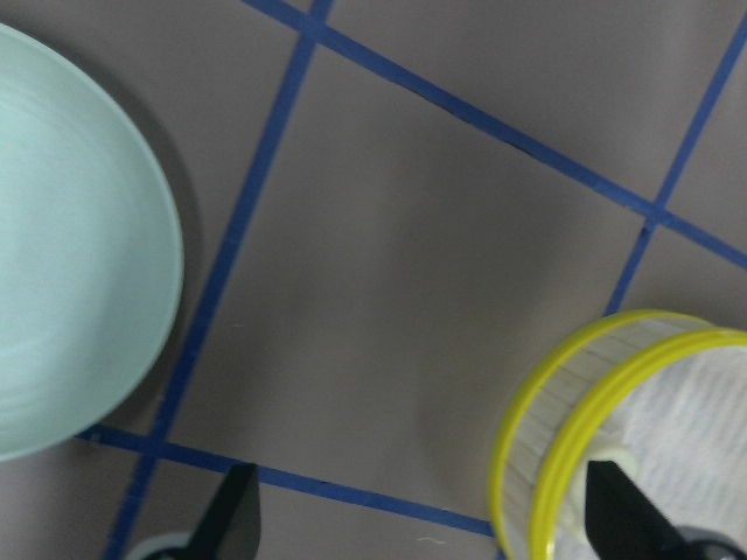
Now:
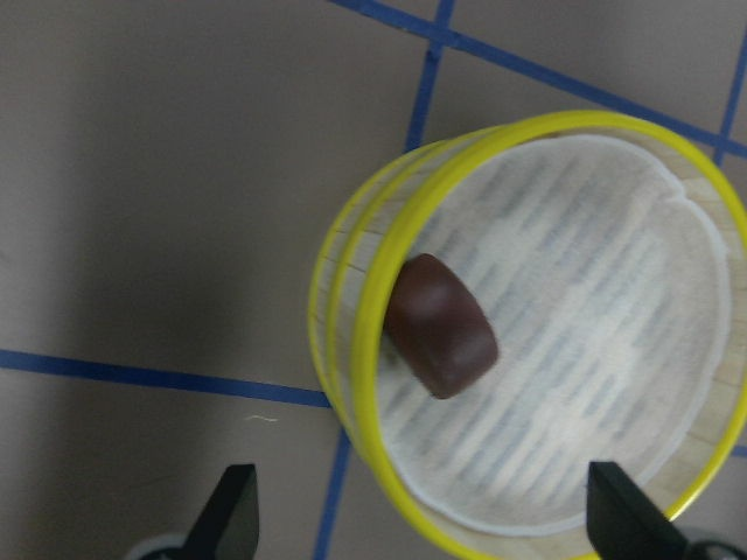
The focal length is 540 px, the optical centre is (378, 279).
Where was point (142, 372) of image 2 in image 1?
[168, 448]
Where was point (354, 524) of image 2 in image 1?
out of view
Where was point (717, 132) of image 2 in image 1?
out of view
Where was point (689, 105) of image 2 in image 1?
out of view
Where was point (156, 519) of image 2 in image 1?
out of view
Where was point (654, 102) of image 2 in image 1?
out of view
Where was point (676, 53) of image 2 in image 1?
out of view
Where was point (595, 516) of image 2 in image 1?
on the gripper
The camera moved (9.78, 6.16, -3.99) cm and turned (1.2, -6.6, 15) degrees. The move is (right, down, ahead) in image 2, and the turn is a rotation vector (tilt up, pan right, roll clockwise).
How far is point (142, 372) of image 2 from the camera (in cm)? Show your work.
In image 1: (168, 448)
Lens distortion: small
Without the rotation = (168, 448) rotated by (-1.2, 6.6, -15) degrees = (285, 494)
Parallax in x = 285 - 142 = 143 px
Pixels from centre = 285 - 378 = -93 px
Depth = (focal length * move right - pixels from centre * move ahead) / parallax = (540 * 9.78 - (-93) * (-3.99)) / 143 = (5281.2 - 371.07) / 143 = 4910.13 / 143 = 34.3 cm
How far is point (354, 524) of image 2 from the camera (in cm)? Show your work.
In image 1: out of view, so can't triangulate
Depth: about 38.3 cm
